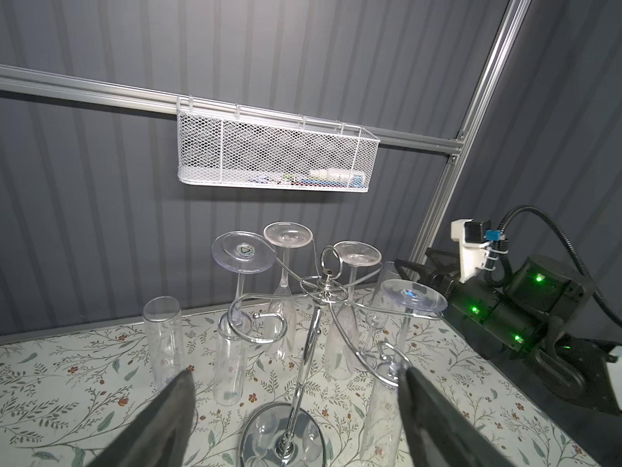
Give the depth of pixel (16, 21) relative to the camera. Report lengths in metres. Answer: 0.356
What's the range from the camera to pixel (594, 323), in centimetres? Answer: 58.3
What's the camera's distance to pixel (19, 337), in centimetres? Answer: 51.0
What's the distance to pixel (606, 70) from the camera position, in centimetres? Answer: 55.6
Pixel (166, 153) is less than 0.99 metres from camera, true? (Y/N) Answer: Y
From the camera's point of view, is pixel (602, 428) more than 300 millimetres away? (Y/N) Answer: Y
